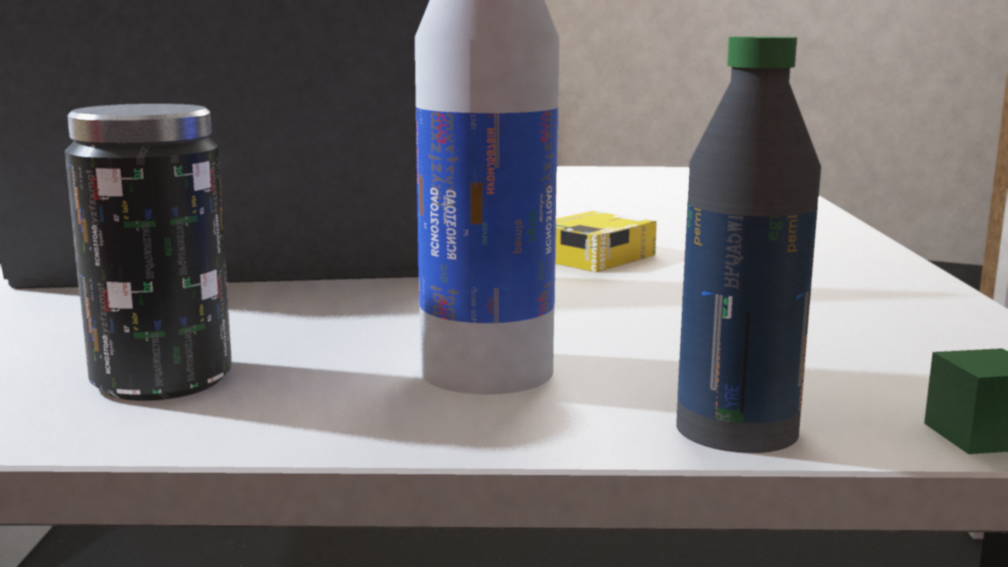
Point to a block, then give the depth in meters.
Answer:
[969, 398], 0.485 meters

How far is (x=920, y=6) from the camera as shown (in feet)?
11.955

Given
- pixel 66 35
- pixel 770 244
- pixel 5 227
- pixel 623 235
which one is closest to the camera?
pixel 770 244

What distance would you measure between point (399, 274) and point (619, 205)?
0.377 m

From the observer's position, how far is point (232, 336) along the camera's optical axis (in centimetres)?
65.7

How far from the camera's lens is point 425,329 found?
1.876 ft

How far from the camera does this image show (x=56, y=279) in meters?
0.766

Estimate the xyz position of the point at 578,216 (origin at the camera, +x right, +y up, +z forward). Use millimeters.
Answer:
(63, 57, 885)

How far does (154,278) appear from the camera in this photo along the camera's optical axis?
52.8 centimetres

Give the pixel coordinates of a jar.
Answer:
(149, 249)

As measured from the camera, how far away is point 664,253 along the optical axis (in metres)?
0.889

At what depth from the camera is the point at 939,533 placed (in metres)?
1.821

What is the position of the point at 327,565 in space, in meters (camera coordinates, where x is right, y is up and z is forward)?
(-0.289, -0.462, 1.705)

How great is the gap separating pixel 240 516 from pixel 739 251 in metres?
0.255

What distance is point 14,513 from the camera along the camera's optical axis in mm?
475

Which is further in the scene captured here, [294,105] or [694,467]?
[294,105]

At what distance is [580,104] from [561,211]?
3232 millimetres

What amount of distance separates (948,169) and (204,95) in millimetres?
3517

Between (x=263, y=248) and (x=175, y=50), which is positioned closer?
(x=175, y=50)
